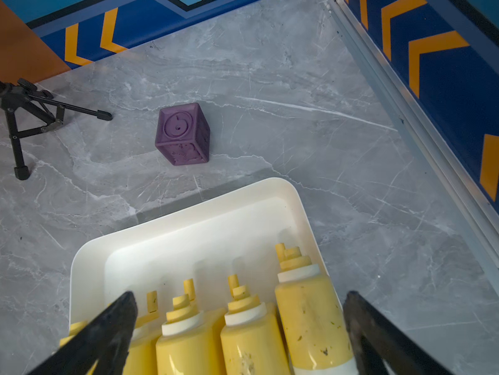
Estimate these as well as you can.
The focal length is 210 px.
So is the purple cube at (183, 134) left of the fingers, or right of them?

Left, judging by the image.

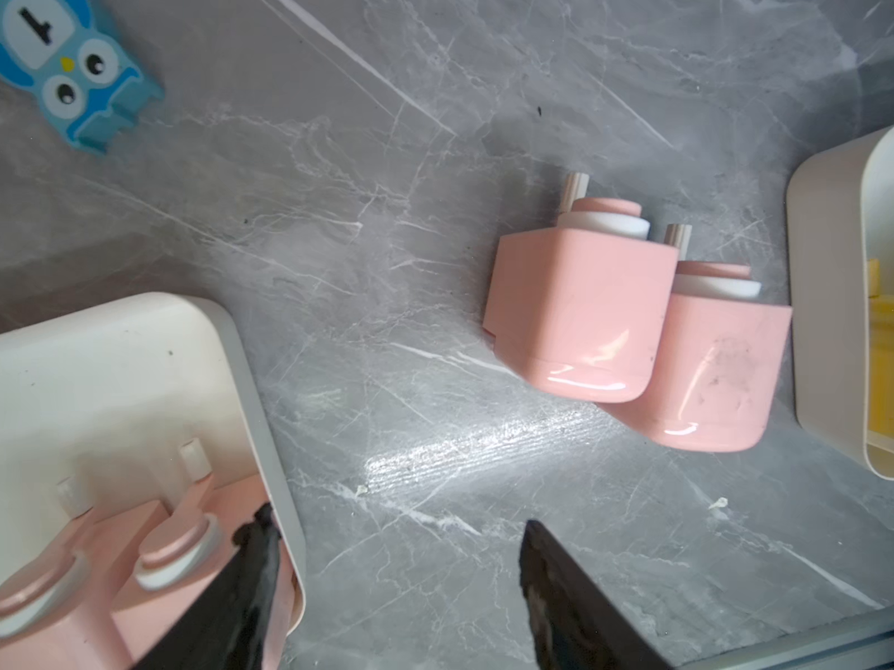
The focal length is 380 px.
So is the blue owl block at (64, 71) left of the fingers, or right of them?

Left, judging by the image.

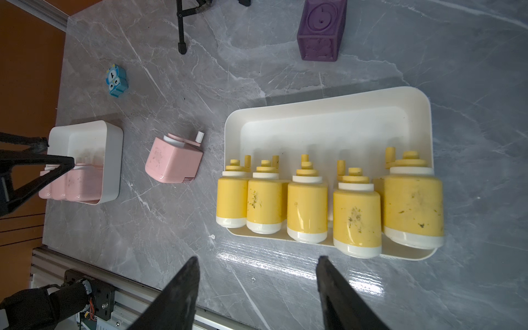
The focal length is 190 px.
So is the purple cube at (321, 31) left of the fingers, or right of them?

Right, judging by the image.

